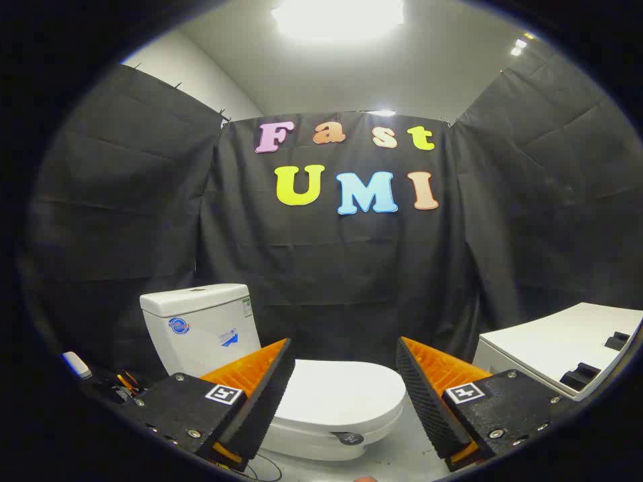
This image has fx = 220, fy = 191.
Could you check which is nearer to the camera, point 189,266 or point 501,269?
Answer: point 501,269
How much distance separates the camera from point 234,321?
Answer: approximately 57.4 centimeters
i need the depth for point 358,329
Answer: approximately 110.8 centimeters
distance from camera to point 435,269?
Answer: approximately 115.3 centimeters
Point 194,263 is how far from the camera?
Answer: approximately 116.4 centimeters
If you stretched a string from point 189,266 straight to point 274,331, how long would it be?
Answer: approximately 65.3 centimeters
